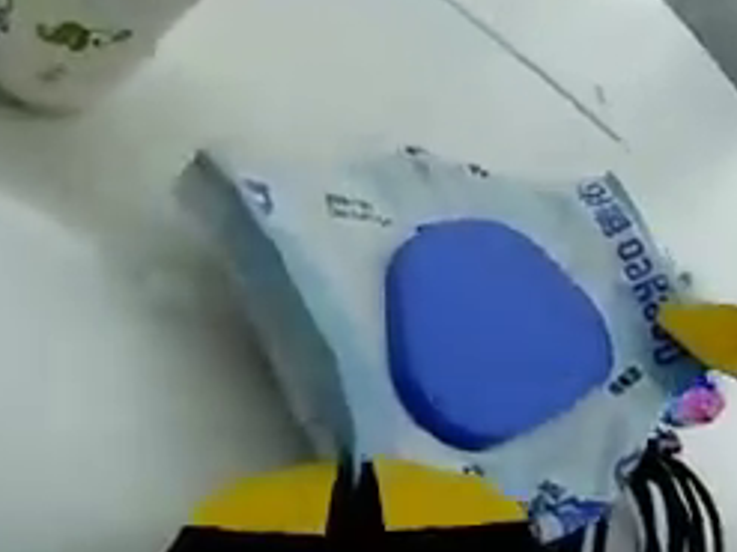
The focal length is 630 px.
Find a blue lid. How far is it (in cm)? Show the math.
Position in the image: (499, 341)
Edge pixels: (435, 224), (535, 425)
Size in pixels = √((535 − 435)² + (425 − 224)²) = 225 px
Real size ≈ 6.2 cm
Distance = focal length × real size / size in pixels = 630 × 6.2 / 225 = 17.4 cm
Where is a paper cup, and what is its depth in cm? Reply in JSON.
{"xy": [82, 4], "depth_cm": 12.3}
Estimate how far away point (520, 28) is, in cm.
41.0
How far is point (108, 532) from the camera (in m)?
0.117
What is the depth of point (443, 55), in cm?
31.7
